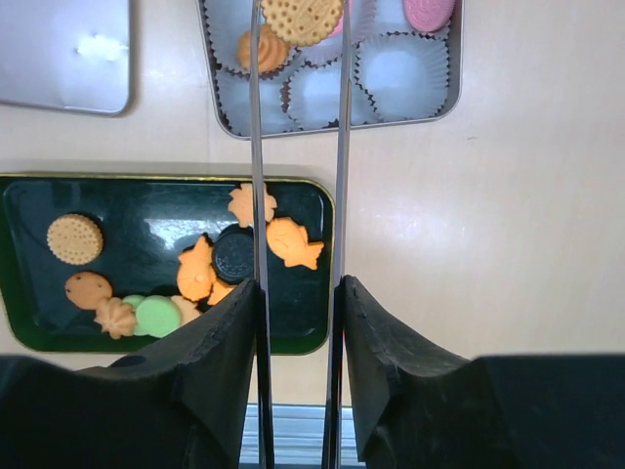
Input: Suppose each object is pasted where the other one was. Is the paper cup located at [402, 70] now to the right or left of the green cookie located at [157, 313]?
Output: left
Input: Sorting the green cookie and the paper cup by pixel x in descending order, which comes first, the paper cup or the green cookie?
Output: the paper cup
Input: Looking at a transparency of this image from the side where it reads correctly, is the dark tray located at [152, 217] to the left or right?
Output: left
